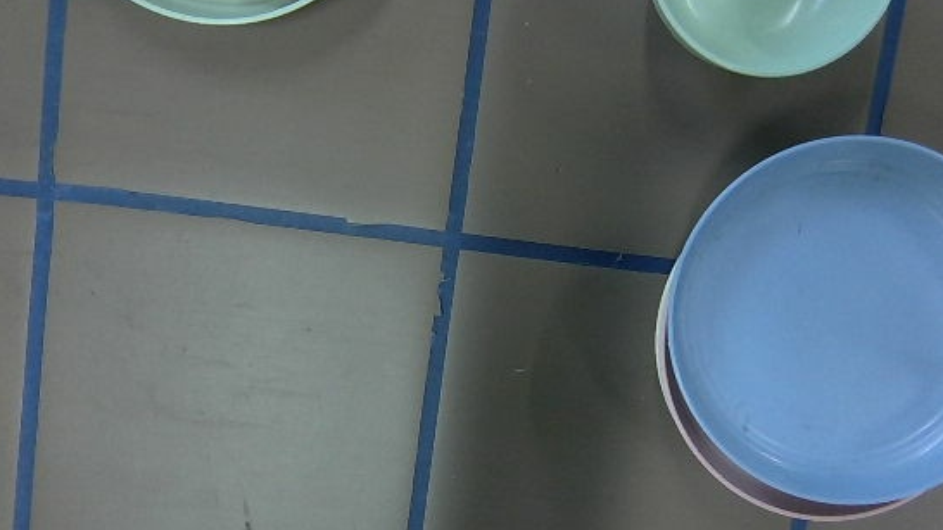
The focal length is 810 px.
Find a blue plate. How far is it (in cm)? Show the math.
Position in the image: (841, 320)
Opposite edges: (842, 137), (842, 503)
Span in the image = 503 - 137 = 366 px
Real span ≈ 21.1 cm
Depth = focal length × real span / span in the image = 810 × 21.1 / 366 = 46.7 cm
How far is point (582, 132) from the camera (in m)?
0.48
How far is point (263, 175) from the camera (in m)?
0.48
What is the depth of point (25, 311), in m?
0.49
